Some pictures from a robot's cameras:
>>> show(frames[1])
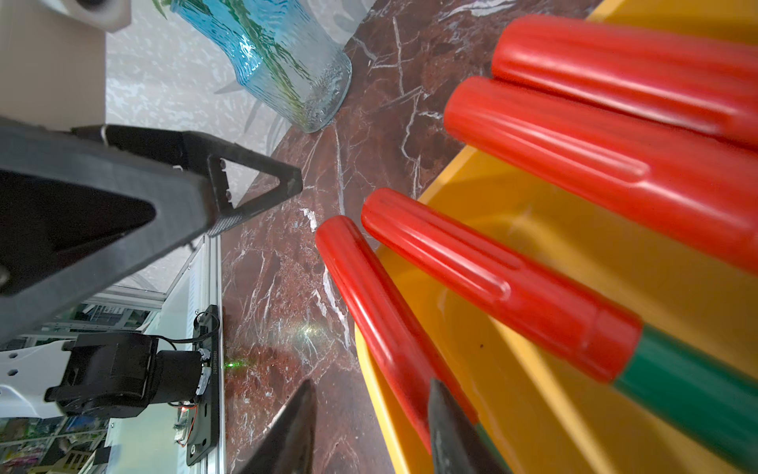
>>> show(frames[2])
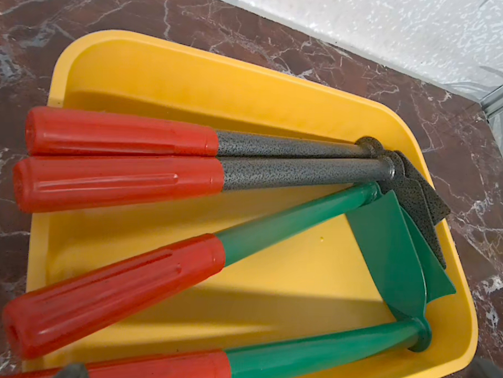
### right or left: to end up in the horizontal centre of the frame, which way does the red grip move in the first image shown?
left

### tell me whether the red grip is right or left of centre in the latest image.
left

